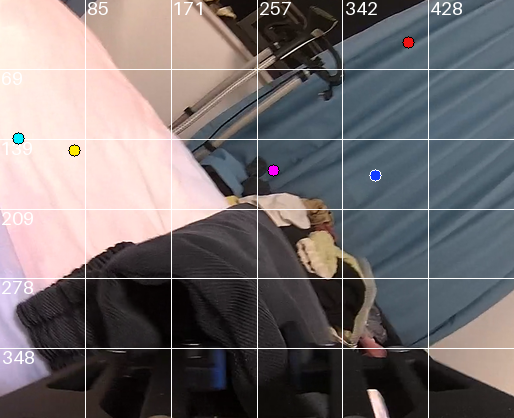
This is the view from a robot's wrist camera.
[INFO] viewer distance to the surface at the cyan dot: 0.7 ft
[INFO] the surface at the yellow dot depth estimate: 0.9 ft
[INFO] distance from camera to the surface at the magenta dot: 5.0 ft
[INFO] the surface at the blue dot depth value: 4.9 ft
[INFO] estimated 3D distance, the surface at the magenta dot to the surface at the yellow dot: 4.2 ft
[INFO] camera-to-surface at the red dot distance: 4.2 ft
